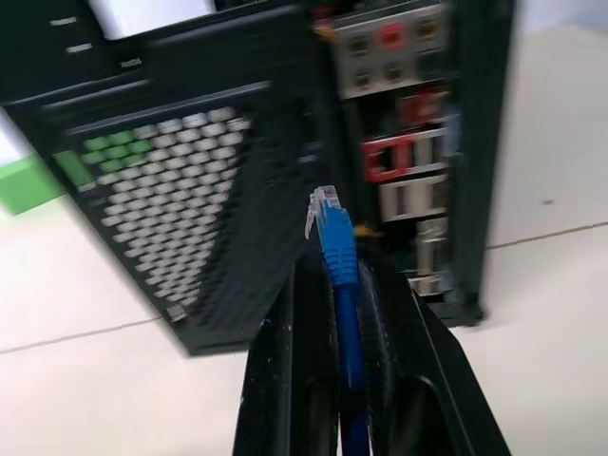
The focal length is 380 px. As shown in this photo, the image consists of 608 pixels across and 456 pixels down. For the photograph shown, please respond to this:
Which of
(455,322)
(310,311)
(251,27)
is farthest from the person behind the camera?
(455,322)

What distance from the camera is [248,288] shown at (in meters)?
0.210

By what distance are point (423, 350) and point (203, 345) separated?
203 millimetres

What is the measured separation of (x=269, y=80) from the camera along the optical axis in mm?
137

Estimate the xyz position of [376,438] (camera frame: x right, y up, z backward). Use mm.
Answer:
(14, -37, -65)

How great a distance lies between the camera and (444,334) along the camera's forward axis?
66 millimetres

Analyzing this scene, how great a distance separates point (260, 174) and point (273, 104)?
33 millimetres

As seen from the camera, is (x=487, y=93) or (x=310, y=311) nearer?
(x=310, y=311)

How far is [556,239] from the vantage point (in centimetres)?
24.5

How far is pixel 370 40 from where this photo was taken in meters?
0.132

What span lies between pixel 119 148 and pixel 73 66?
34 mm

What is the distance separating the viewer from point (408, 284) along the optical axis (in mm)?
74

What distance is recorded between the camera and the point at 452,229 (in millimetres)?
188

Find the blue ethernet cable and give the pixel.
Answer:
[339,284]

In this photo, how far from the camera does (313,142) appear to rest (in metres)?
0.156

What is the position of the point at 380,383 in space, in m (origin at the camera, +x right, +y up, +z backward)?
(0.014, -0.027, -0.064)

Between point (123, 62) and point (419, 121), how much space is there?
115mm
